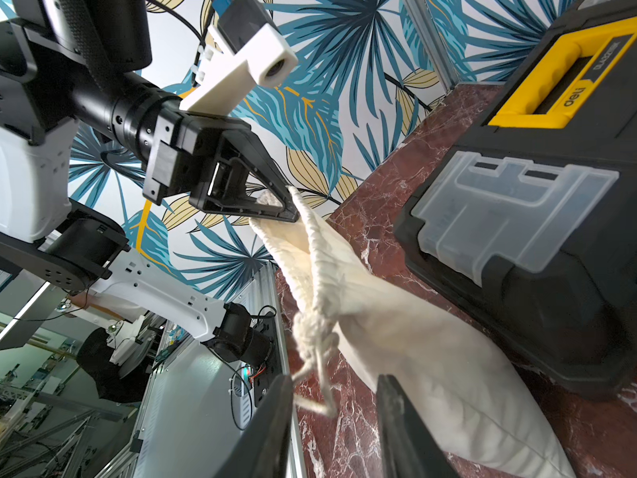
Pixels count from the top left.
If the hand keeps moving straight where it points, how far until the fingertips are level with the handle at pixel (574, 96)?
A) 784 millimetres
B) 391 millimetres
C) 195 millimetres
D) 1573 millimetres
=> C
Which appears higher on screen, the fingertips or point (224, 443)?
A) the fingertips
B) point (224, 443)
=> A
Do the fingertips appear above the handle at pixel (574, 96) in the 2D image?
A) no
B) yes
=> A
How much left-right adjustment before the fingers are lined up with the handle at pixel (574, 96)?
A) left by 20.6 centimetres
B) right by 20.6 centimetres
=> B
